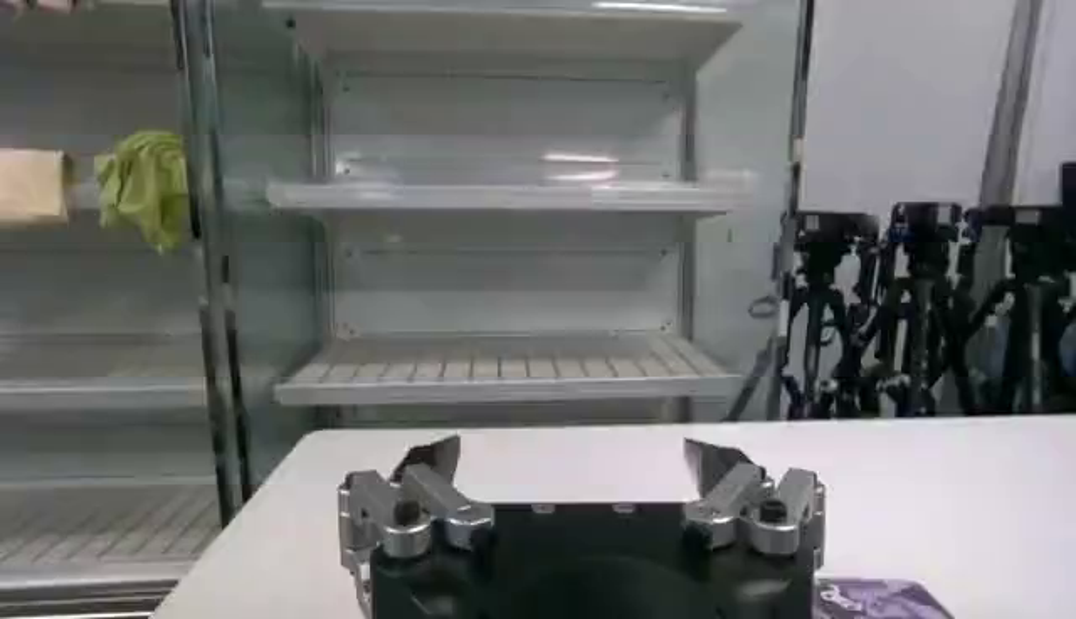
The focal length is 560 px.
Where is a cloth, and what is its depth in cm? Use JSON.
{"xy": [143, 169], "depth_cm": 92.3}
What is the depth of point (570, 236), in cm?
139.5
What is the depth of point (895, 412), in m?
1.316
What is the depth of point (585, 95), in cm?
136.1
